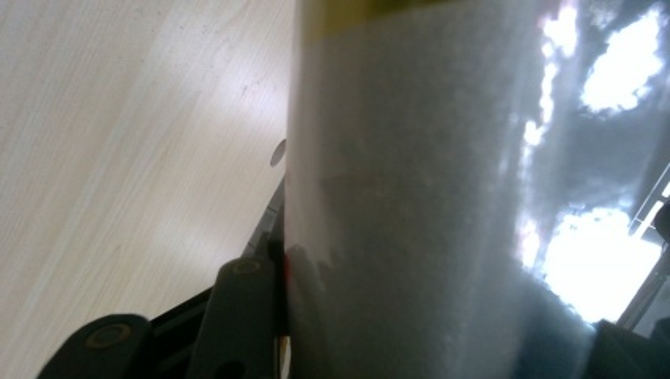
> depth from camera for the point at (125, 300)
Answer in inches.
11.3 in
> depth from camera for the point at (188, 253)
Answer in inches.
13.5 in
> depth from camera for the point at (60, 27)
Answer in inches.
6.6 in
> depth from camera for the point at (130, 125)
Answer in inches.
8.7 in
